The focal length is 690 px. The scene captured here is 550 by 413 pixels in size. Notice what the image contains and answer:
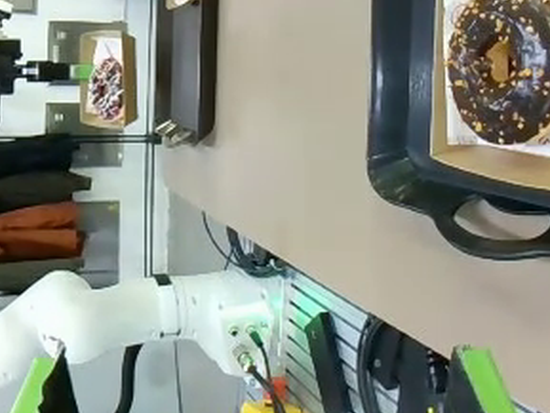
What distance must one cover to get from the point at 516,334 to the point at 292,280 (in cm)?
70.0

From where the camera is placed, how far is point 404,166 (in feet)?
1.705

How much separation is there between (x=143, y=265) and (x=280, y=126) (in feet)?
13.400

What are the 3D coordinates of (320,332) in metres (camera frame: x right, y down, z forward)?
(0.067, 0.183, 0.993)

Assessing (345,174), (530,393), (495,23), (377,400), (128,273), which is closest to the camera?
(495,23)

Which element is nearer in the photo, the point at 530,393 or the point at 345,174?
the point at 530,393

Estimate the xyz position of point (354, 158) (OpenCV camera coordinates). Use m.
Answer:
(0.072, -0.042, 0.614)

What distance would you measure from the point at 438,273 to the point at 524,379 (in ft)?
0.375

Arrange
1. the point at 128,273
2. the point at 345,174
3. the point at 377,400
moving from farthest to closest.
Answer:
the point at 128,273
the point at 377,400
the point at 345,174

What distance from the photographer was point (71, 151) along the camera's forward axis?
4.394 meters

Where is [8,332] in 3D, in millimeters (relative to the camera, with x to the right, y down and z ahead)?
(-417, 201, 1022)

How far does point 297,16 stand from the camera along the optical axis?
27.87 inches

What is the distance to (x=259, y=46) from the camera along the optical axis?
807mm

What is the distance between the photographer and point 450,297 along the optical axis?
0.491 meters

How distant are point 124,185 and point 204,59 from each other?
3.752 metres

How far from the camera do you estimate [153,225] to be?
4.687 m

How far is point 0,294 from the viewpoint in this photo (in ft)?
14.343

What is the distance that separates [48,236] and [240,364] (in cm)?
336.5

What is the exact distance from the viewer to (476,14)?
38.2cm

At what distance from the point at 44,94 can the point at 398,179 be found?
13.776 feet

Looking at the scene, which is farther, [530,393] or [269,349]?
[269,349]

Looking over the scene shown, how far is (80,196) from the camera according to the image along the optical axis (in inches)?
177.15

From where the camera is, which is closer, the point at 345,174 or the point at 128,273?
the point at 345,174
